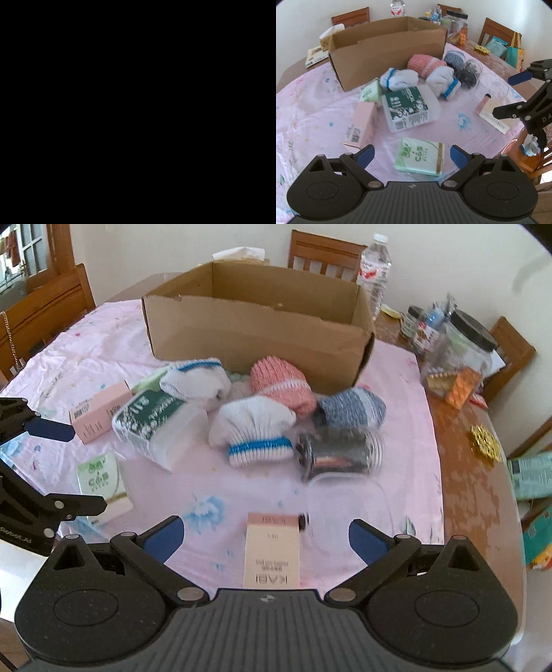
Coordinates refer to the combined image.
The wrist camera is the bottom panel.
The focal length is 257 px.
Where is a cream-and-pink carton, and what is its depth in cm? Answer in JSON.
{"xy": [272, 552], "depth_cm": 18.1}
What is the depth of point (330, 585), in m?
0.189
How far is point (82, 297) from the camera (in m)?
0.497
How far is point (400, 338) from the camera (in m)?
0.479
